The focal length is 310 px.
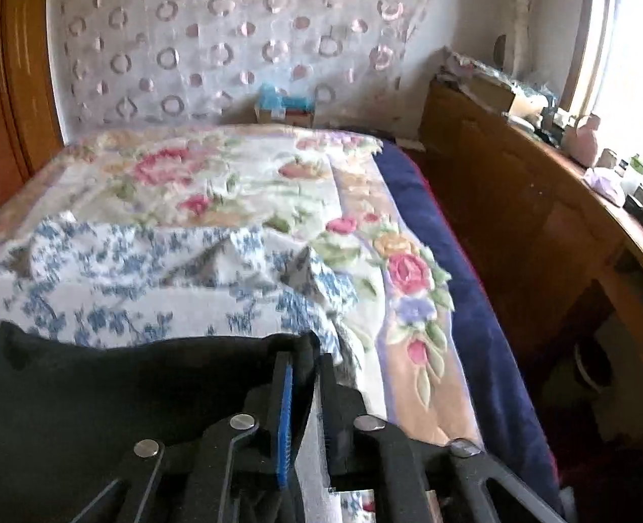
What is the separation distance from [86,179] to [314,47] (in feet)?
4.42

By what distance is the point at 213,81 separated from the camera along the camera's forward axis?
4.959 ft

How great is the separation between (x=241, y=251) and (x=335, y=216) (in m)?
0.33

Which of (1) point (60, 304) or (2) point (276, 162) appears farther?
(2) point (276, 162)

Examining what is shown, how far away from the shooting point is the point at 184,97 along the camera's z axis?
60.82 inches

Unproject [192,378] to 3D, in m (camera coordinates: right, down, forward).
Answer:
(-0.059, 0.053, 0.128)

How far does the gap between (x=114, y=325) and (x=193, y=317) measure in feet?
0.20

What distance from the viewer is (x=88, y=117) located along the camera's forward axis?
145.4 cm

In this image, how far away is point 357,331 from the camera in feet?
1.64

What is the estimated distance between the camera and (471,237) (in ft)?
4.43

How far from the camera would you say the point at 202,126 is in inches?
44.58

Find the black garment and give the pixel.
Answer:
[105,419]

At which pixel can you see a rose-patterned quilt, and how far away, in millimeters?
(232, 181), 833 millimeters

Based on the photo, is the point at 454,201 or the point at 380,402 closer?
the point at 380,402

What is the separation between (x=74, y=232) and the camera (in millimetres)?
515

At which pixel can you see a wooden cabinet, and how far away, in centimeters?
(534, 242), 95.8 centimeters

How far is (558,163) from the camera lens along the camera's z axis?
81.6cm

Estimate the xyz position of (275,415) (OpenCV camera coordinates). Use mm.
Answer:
(-13, 42, 78)

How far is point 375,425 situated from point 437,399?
438mm

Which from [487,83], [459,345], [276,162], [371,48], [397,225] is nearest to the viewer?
[459,345]
